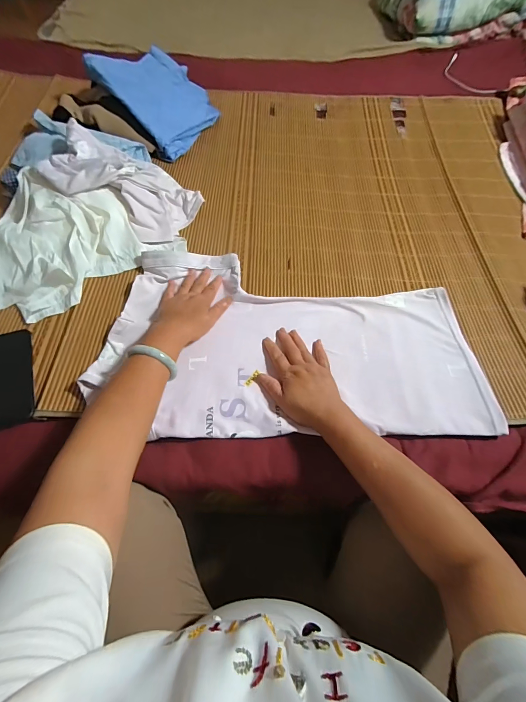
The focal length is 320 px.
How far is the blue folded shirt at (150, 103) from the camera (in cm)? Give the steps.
Edges: (84, 53), (179, 157)
Real size ≈ 36.2 cm
Size in the image = √((179 − 84)² + (157 − 53)²) = 141 px
Depth = focal length × real size ÷ size in the image = 320 × 36.2 ÷ 141 = 82.2 cm
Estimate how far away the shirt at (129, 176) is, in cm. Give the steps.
Edges: (66, 139), (195, 217)
Real size ≈ 30.6 cm
Size in the image = √((195 − 66)² + (217 − 139)²) = 151 px
Depth = focal length × real size ÷ size in the image = 320 × 30.6 ÷ 151 = 64.8 cm
